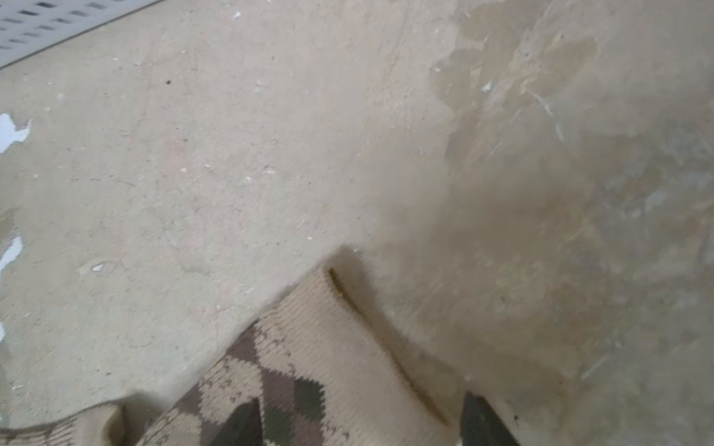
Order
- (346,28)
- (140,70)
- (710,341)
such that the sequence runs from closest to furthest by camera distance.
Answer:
(710,341) < (346,28) < (140,70)

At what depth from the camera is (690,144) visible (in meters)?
0.11

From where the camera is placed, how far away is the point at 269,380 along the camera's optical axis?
14.7 cm

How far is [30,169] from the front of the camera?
0.678 feet

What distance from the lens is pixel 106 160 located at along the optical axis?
7.35 inches

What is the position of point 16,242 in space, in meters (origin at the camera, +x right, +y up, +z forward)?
(-0.175, -0.009, 0.207)

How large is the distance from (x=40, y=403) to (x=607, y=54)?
0.27 metres

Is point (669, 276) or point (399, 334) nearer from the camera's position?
point (669, 276)

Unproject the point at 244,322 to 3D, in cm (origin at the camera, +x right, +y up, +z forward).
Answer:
(-4.3, -3.5, 15.6)

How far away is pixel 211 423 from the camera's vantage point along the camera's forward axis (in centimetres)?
15.2

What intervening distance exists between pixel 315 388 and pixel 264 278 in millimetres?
41

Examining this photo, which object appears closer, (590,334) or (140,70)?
(590,334)

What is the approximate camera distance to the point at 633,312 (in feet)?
0.37

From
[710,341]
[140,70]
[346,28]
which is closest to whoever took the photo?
[710,341]

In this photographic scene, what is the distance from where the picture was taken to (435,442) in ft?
0.42

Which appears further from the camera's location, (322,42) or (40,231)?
(40,231)

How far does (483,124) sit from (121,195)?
0.16 m

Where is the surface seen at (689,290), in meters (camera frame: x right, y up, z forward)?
(0.088, -0.016, 0.107)

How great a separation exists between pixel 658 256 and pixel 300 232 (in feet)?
0.36

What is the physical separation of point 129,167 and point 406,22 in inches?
5.33

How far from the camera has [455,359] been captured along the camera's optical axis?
0.13 metres

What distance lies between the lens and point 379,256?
0.452ft

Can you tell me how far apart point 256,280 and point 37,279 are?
127mm
